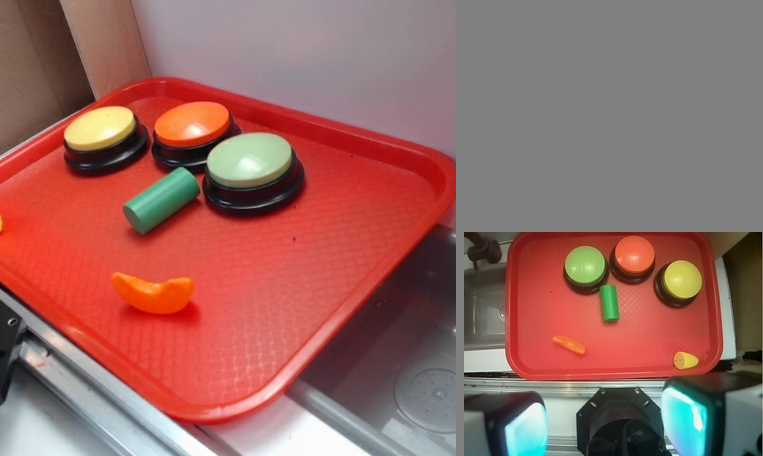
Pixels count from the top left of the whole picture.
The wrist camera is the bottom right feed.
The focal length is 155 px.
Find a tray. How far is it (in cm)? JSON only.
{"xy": [529, 325], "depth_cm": 29.0}
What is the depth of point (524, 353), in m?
0.289
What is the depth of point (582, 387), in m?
0.288
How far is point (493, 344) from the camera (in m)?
0.294
